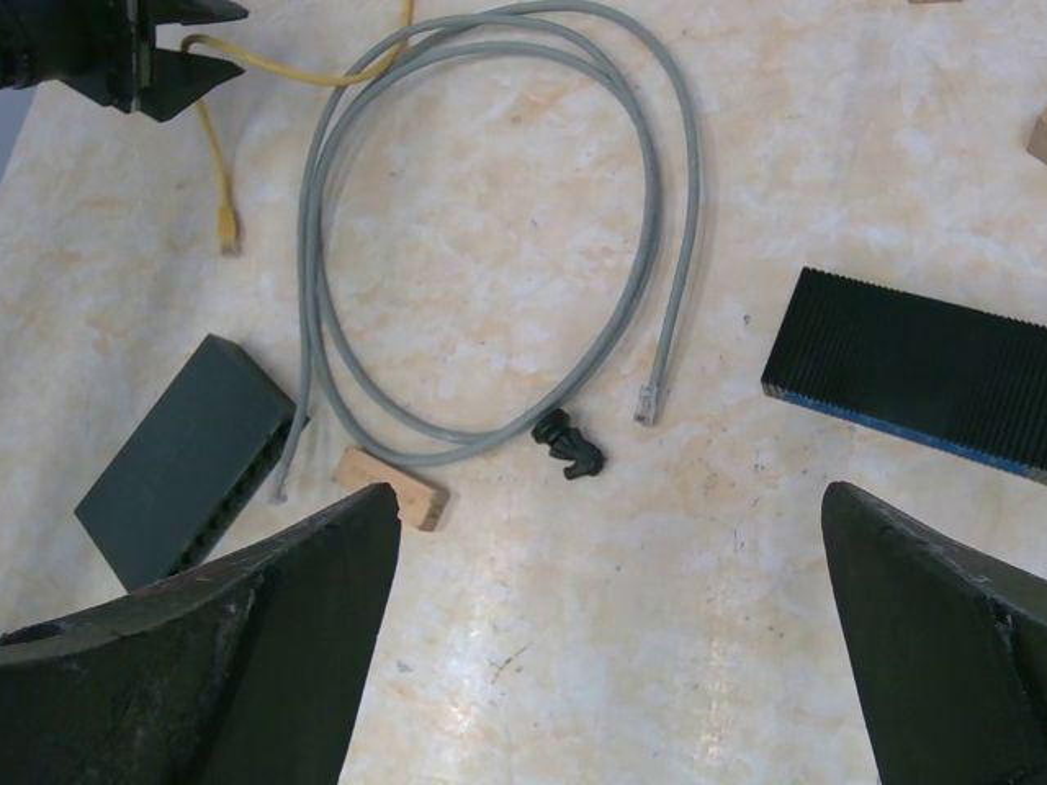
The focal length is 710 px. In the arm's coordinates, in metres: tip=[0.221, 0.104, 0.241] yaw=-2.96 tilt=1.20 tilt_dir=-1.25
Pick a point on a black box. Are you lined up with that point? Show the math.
Black box: pixel (192, 465)
Where the gripper would land if lowered vertically: (764, 570)
Error right in the picture ≈ -0.370 m
Error up in the picture ≈ 0.072 m
Picture right, in the arm's axes = (cos(yaw), sin(yaw)) = (cos(-2.96), sin(-2.96)) = (-0.984, -0.181)
Picture up, in the arm's axes = (-sin(yaw), cos(yaw)) = (0.181, -0.984)
Move = error right · picture right + error up · picture up = -0.370 · (-0.984, -0.181) + 0.072 · (0.181, -0.984) = (0.377, -0.004) m
Target = tip + move = (0.221, 0.104) + (0.377, -0.004) = (0.598, 0.100) m
Distance to move = √(0.377² + (-0.004)²) = 0.377 m
Lined up (within 0.02 m)? 0.377 ≥ 0.02, so no
